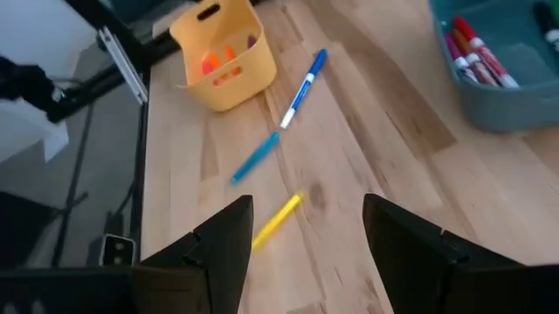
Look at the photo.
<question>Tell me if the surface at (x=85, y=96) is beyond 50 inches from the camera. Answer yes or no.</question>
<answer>No</answer>
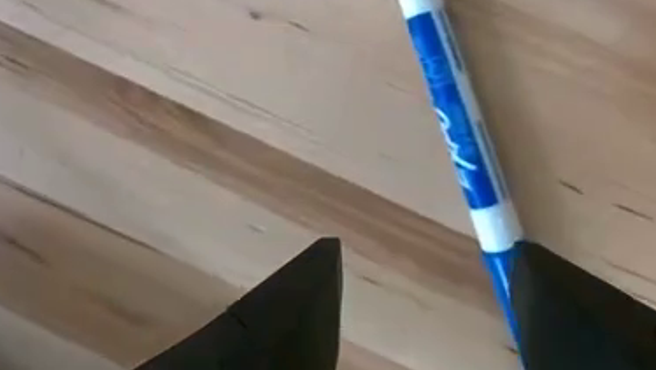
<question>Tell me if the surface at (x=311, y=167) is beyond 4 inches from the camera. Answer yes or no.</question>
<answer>Yes</answer>
